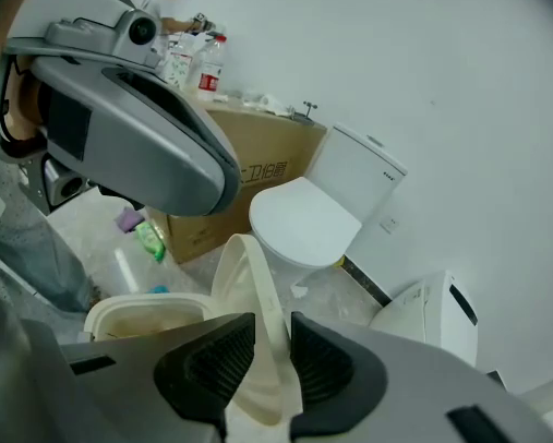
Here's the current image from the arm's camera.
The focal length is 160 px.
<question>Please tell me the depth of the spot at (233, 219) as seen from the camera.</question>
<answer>~80.7 cm</answer>
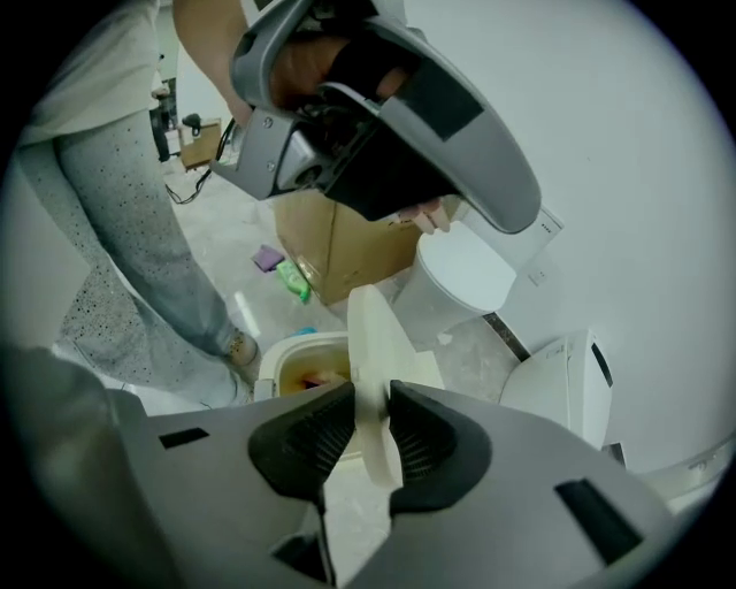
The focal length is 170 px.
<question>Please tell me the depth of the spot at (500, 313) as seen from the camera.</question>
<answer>~96.8 cm</answer>
